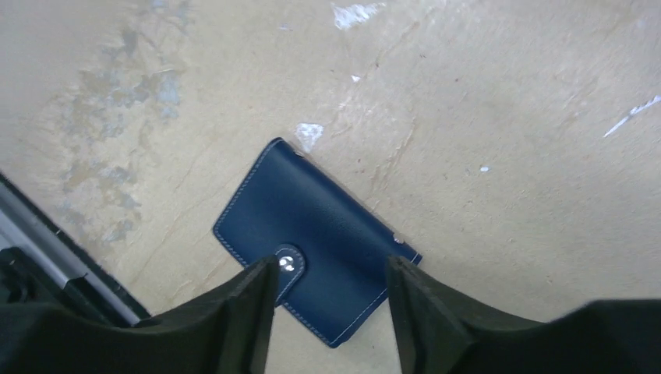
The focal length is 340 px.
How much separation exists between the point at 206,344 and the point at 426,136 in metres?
0.144

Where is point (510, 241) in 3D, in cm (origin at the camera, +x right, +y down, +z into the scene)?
(8.8, 2.5, 17.0)

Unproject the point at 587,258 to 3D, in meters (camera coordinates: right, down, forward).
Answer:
(0.120, 0.032, 0.159)

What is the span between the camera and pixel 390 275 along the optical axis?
16.0 cm

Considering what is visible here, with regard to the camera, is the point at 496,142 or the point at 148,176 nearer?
the point at 496,142

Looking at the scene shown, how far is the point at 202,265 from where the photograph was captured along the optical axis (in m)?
0.234

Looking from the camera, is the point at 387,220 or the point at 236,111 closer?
the point at 387,220

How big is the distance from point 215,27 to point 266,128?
0.247 feet

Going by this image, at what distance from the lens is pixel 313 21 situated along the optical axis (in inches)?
7.67

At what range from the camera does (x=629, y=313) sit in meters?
0.035

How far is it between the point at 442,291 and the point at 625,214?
117 millimetres

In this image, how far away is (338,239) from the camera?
18.4 cm

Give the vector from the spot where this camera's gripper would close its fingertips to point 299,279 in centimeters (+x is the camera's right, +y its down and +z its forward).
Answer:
(-1.9, 1.5, 4.8)

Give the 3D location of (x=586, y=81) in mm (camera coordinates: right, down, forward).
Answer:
(116, -50, 154)

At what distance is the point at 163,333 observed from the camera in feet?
0.197

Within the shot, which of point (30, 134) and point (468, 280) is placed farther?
point (30, 134)

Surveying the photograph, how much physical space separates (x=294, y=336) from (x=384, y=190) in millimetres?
110

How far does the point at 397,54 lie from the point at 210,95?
12.2 centimetres

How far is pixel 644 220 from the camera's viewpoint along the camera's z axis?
15.1 centimetres

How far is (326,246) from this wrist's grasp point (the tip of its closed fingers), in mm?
42

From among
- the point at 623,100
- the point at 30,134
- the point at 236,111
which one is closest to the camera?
the point at 623,100

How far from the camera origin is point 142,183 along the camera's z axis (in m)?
0.246

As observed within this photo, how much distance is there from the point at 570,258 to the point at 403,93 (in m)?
0.117

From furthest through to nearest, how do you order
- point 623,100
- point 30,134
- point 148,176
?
point 30,134
point 148,176
point 623,100

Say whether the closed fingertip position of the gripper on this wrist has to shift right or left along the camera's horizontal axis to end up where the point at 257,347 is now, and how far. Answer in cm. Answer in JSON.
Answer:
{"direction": "left", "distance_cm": 2.6}

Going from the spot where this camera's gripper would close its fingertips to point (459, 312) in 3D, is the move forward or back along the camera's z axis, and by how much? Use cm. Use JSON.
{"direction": "back", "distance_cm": 6.5}

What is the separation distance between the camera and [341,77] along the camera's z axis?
19.2 cm
